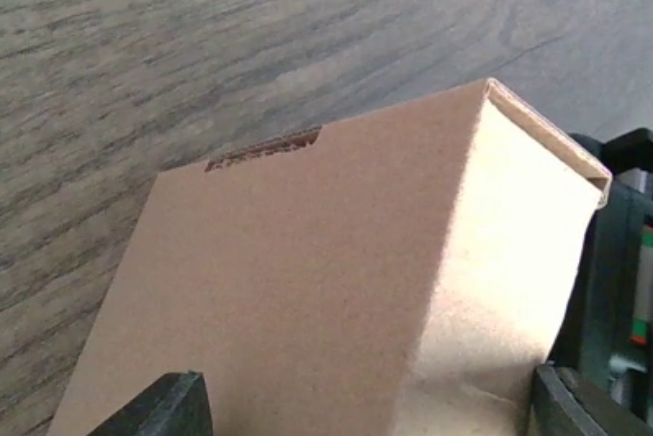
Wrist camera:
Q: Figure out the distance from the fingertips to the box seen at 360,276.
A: approx. 0.02 m
